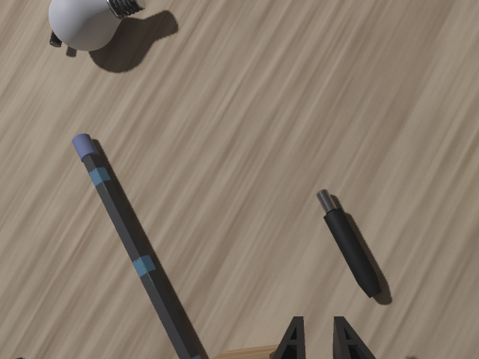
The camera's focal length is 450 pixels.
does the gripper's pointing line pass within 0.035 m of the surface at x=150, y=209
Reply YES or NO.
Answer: NO
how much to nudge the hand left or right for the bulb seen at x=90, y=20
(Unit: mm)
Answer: Left: 107 mm
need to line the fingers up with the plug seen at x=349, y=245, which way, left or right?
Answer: Right
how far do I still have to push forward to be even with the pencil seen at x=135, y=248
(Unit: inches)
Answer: 2.1 in
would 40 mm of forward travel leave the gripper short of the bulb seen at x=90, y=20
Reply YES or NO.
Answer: YES
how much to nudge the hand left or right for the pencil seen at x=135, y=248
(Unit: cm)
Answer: Left: 8.1 cm
